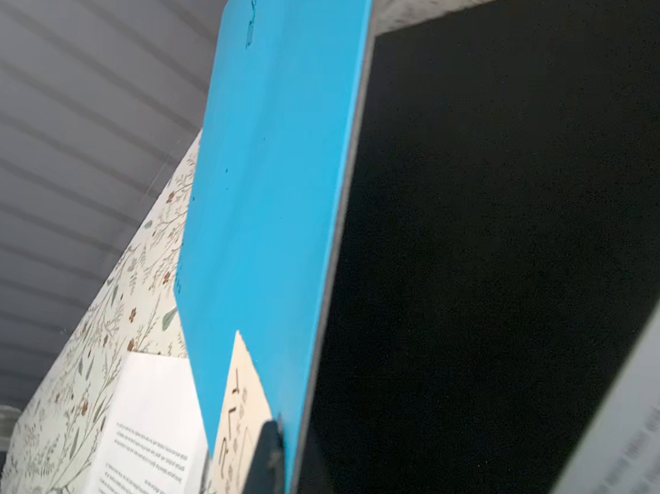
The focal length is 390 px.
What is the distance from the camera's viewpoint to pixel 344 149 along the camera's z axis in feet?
0.258

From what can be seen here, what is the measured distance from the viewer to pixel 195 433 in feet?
0.915

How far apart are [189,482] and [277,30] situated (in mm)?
267

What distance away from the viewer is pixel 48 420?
51.8 cm

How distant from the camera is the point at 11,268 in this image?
1.771 ft

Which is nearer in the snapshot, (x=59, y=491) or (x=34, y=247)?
(x=59, y=491)

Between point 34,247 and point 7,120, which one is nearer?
point 7,120

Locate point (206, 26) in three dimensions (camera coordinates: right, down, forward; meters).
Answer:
(-0.163, -0.272, 0.485)

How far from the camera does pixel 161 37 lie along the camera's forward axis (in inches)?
18.50

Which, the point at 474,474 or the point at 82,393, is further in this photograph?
the point at 82,393

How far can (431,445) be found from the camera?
0.172m

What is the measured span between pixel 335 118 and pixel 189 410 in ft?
0.905

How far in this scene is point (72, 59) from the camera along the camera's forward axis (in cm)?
44.0

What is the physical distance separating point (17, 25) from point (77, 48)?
63 mm

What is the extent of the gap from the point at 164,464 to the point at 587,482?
0.878 feet

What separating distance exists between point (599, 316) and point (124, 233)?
1.993 ft

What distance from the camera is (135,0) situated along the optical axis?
437 mm

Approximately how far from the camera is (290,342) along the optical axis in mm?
91

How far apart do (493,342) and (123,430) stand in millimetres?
341

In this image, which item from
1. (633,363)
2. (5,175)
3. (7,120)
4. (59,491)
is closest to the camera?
(633,363)

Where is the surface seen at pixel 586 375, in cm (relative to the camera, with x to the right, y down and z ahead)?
(8.5, 4.0, 14.7)

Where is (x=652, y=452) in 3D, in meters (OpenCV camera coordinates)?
(0.093, 0.055, 0.131)

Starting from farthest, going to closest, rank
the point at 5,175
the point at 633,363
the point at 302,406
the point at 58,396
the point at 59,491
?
the point at 58,396 > the point at 5,175 > the point at 59,491 > the point at 633,363 > the point at 302,406
